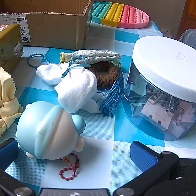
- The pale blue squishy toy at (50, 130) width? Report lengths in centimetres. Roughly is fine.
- The pale blue squishy toy at (50, 130) is roughly 5 centimeters across.
